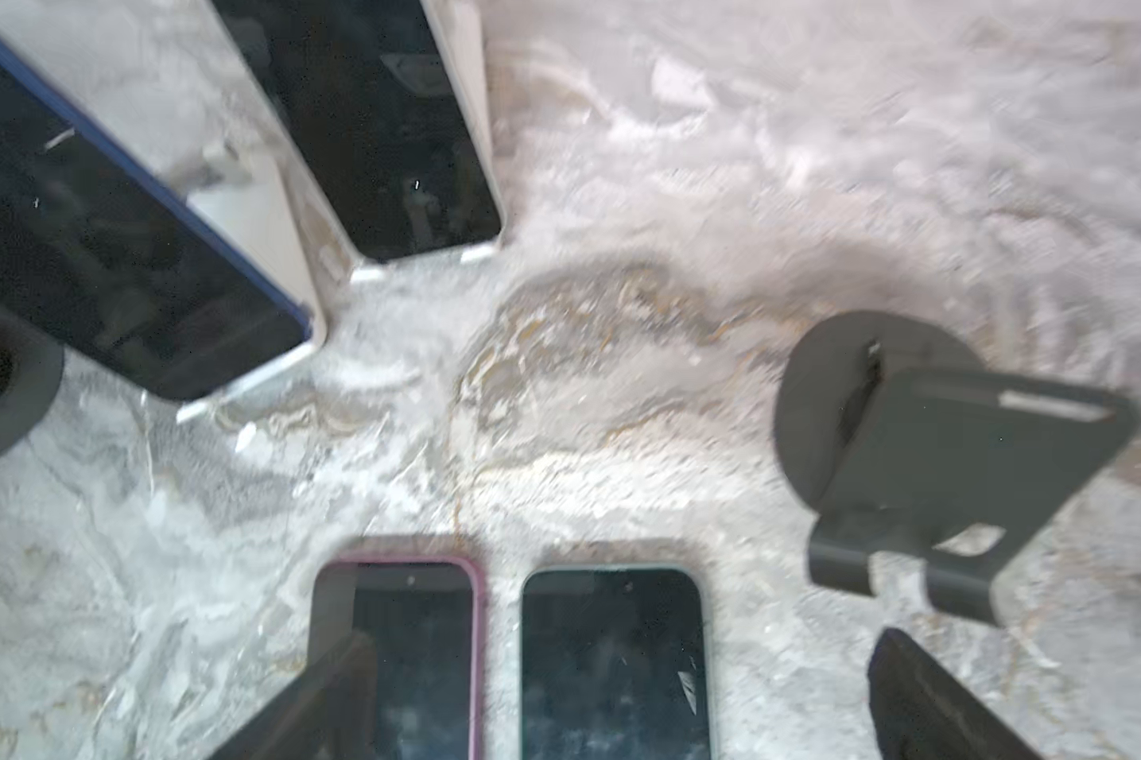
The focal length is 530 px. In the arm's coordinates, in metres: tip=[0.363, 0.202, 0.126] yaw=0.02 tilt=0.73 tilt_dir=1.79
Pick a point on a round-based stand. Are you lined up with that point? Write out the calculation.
Round-based stand: pixel (945, 458)
Going straight down, the gripper lands at: (665, 574)
Error right in the picture ≈ 0.077 m
Error up in the picture ≈ 0.034 m
Picture right, in the arm's axes = (cos(yaw), sin(yaw)) = (cos(0.02), sin(0.02)) = (1.000, 0.020)
Picture up, in the arm's axes = (-sin(yaw), cos(yaw)) = (-0.020, 1.000)
Move = error right * picture right + error up * picture up = 0.077 * (1.000, 0.020) + 0.034 * (-0.020, 1.000) = (0.076, 0.036) m
Goal = tip + move = (0.363, 0.202) + (0.076, 0.036) = (0.439, 0.238) m
Length of the move = sqrt(0.076^2 + 0.036^2) = 0.084 m
Lined up (within 0.02 m)? 0.084 >= 0.02, so no
